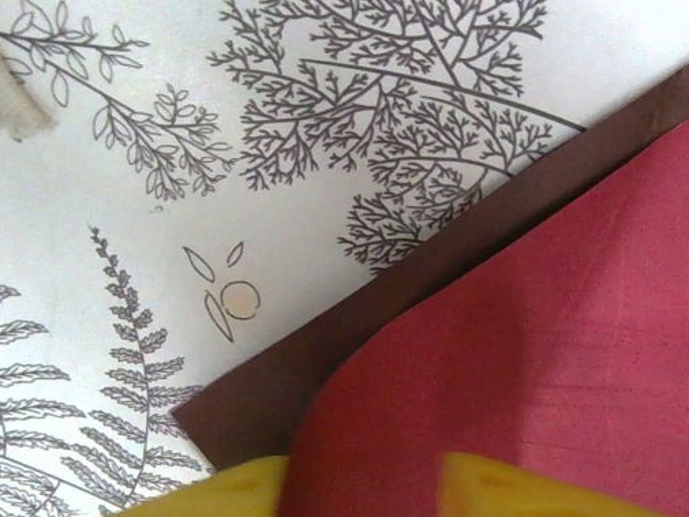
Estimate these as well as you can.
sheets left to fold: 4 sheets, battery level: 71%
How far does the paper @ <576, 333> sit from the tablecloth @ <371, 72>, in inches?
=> roughly 2.3 inches
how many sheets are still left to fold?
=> there are 4 sheets left to fold.
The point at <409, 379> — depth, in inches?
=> roughly 3.6 inches
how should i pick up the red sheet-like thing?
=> pinch it gently near its curved edge and lift slowly so it doesn't crease.
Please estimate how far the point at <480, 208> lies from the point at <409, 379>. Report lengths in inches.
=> roughly 1.3 inches
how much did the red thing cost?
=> can't tell from the photo
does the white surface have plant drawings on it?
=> yes, it does
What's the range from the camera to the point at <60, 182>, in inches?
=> roughly 3.6 inches
